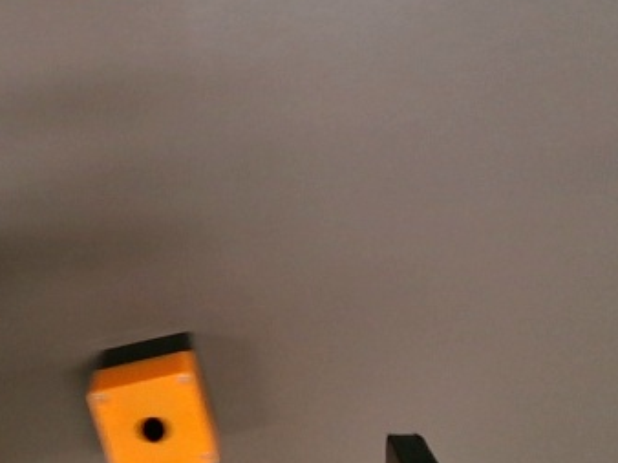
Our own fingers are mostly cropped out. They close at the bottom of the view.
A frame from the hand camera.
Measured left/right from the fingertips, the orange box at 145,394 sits 4.2 cm to the left.
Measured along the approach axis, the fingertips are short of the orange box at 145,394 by 32.1 cm.
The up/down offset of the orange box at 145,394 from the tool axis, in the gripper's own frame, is 12.1 cm down.
